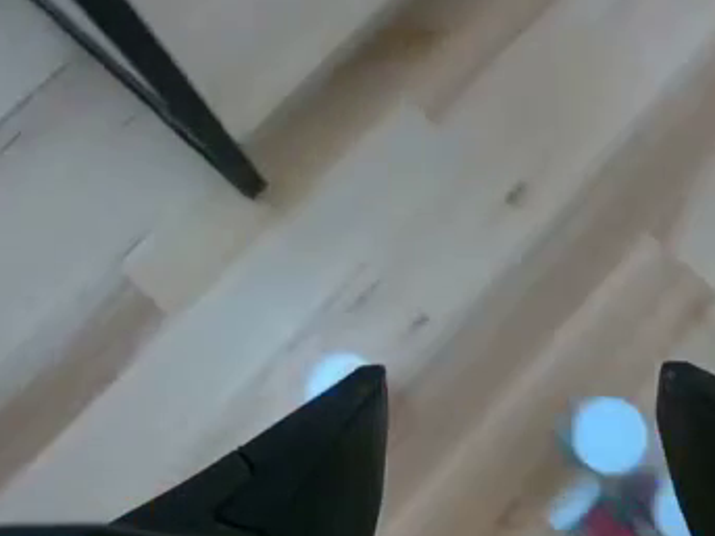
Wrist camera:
(1) Guess how far point (x=695, y=518) is from the lens. Measure in cm. Tell me briefly.
Solution: 8.6 cm from the camera.
(2) What distance is point (x=255, y=384) from the camera at? Measure in cm. Tell me briefly.
Solution: Close to 30.8 cm.
(3) What distance is point (x=142, y=195) from the camera at? Measure in cm. Tell me briefly.
Solution: 33.4 cm.
(4) Camera distance of point (x=253, y=34)? Measure in cm. Tell me briefly.
Solution: Maybe 29.5 cm.
(5) Not the pixel distance, the real one: how far is point (x=253, y=34) from point (x=34, y=140)? Measure in cm. Answer in a sentence.
Solution: That's roughly 12.5 cm.
(6) In this picture, how far from the camera is point (x=9, y=397)? Measure in cm. Tell me briefly.
Solution: About 31.9 cm from the camera.
(7) How far does the camera sit from point (x=238, y=286)? Measure in cm. Tell me briefly.
Solution: Around 31.9 cm.
(8) In the actual world, point (x=142, y=195) is how far from point (x=255, y=384)? Measure in cm. Answer in a sentence.
Solution: I get 10.5 cm.
